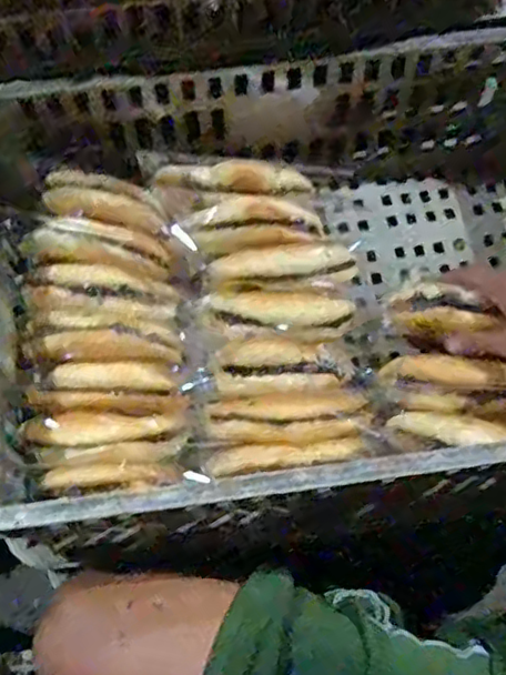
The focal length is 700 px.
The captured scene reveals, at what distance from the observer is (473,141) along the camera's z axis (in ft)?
2.566

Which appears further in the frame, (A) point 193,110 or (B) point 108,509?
(A) point 193,110

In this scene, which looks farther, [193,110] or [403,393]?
[193,110]

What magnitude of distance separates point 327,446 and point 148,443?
15.0 centimetres

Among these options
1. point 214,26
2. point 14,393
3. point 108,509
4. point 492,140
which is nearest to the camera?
point 108,509

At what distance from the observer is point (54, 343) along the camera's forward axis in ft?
2.005

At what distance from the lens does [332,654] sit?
47.5 cm

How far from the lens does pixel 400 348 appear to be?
68.5cm

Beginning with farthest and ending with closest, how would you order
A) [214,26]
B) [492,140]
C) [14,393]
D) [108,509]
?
[492,140]
[214,26]
[14,393]
[108,509]

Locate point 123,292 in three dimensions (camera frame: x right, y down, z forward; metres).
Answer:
(-0.117, -0.035, 0.649)

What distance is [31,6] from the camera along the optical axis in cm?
64.3

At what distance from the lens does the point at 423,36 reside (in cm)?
70.1

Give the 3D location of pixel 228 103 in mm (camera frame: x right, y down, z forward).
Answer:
(-24, -213, 709)

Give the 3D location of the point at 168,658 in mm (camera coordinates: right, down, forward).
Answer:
(-63, 237, 481)

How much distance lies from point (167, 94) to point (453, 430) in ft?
1.329

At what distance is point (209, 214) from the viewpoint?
68.4cm

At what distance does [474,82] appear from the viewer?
29.18 inches

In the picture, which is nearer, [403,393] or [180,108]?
[403,393]

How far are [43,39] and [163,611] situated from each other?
1.627ft

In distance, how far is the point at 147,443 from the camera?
0.580 meters

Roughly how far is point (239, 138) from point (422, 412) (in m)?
0.325

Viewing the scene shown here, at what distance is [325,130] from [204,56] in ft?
0.452

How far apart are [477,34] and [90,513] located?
22.21 inches
